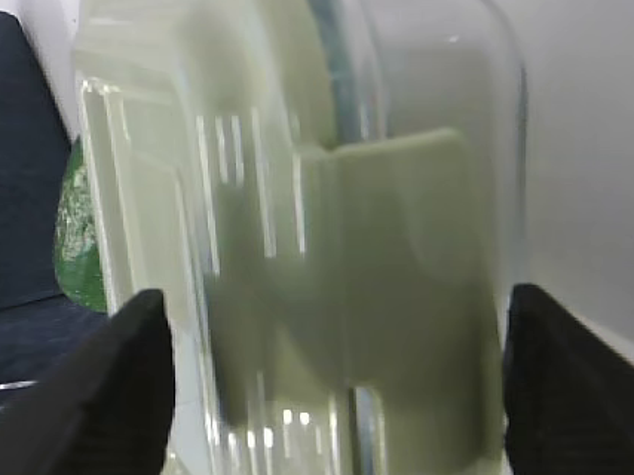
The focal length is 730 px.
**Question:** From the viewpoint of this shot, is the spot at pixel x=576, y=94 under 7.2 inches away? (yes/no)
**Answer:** Yes

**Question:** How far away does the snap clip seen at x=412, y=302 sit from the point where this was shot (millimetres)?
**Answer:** Roughly 97 millimetres.

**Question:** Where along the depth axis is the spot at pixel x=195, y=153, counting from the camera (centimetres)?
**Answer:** Approximately 10.3 centimetres.

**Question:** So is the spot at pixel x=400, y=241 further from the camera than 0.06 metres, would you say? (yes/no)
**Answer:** Yes

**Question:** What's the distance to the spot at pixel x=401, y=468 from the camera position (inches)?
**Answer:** Close to 4.0 inches.

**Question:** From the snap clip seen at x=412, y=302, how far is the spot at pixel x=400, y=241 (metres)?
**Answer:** Close to 0.009 metres.

